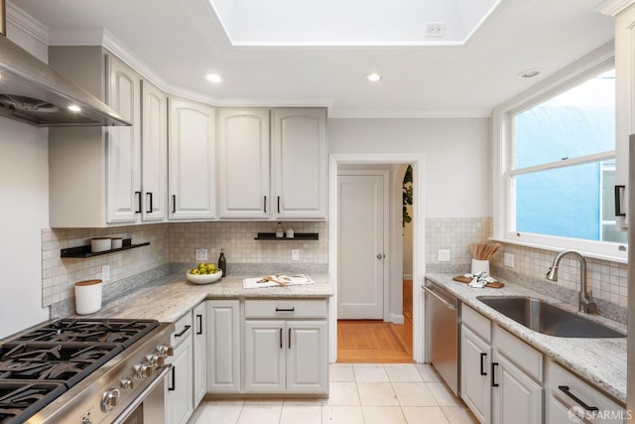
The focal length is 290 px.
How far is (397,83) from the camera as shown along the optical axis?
2.26 metres

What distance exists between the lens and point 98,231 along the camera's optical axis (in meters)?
2.04

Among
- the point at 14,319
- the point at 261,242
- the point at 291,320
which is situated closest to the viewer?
the point at 14,319

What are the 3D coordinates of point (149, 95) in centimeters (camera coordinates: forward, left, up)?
(205, 117, 81)

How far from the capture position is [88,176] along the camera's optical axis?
1.63 meters

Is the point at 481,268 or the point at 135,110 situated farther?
the point at 481,268

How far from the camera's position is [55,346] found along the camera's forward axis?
4.25 ft

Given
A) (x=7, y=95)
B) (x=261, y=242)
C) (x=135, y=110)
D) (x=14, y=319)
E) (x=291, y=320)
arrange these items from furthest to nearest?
(x=261, y=242)
(x=291, y=320)
(x=135, y=110)
(x=14, y=319)
(x=7, y=95)

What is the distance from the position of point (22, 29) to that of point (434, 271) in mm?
3350

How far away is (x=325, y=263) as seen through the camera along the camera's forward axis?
115 inches

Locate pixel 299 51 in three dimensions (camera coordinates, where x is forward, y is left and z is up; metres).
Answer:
(1.77, 0.11, 0.97)

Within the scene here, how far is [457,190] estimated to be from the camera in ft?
9.60

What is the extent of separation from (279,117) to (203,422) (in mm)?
2445

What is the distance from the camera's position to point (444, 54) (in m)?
1.81

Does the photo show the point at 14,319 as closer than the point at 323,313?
Yes

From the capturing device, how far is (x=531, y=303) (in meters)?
2.09

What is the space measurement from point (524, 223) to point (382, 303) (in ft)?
6.91

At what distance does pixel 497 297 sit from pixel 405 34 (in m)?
1.88

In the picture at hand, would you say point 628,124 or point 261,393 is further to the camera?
point 261,393

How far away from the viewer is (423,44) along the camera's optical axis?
1.74 metres

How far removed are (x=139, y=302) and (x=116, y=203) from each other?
2.42 ft

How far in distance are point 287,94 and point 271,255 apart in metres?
1.49

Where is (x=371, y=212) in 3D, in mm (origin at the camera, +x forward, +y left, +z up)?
(4059, -745, -14)
